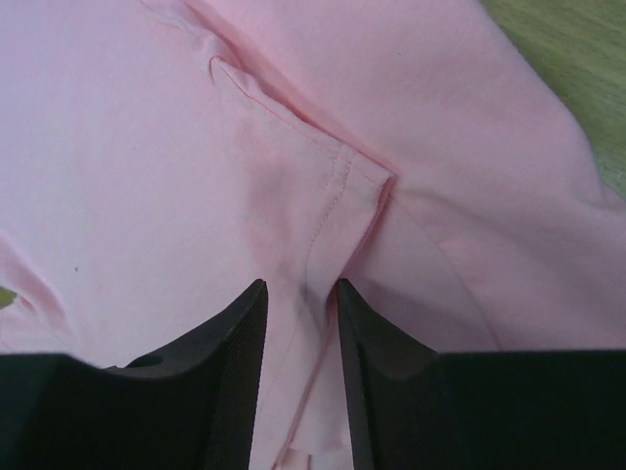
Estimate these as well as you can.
[request] Let me know whether point x=382, y=225 is farther from the camera than 3 in.
[reply] yes
[request] Point x=501, y=73 is how far from the camera? A rough figure will do. Answer in a sentence.
[reply] I'd say 5 in.
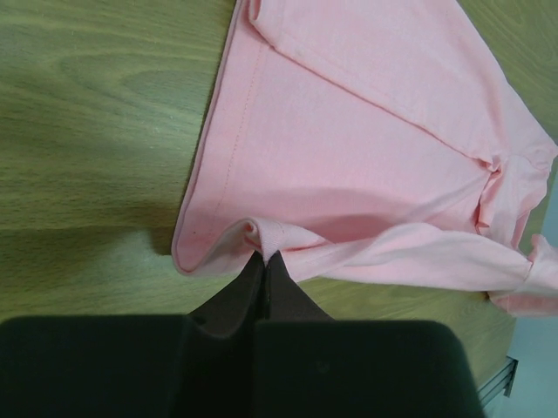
[request] Let me know whether point x=216, y=174 is farther from the camera than 5 in.
[reply] yes
[request] Point x=514, y=49 is how far from the camera? A rough figure will do. Answer in a sentence.
[reply] I'd say 16 in.
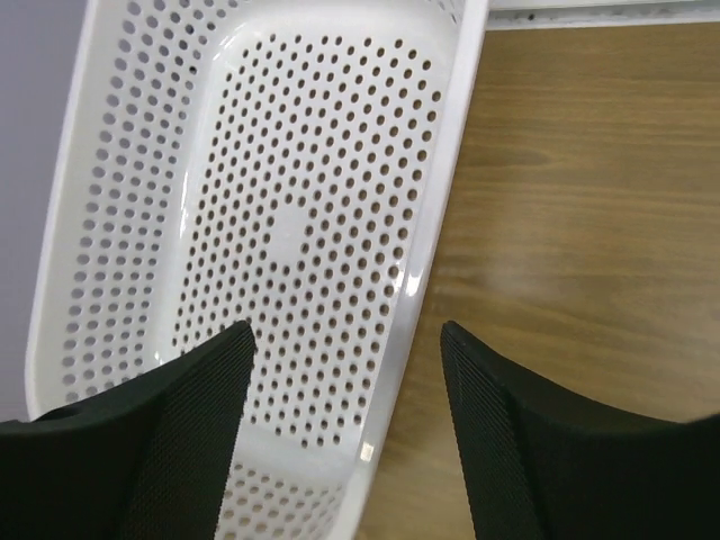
[request] Let me know whether point x=159, y=415 is farther from the camera than 2 in.
[reply] yes
[request] Point x=197, y=410 is how far from the camera? A rough figure will do. Answer in a sentence.
[reply] I'd say 4 in.
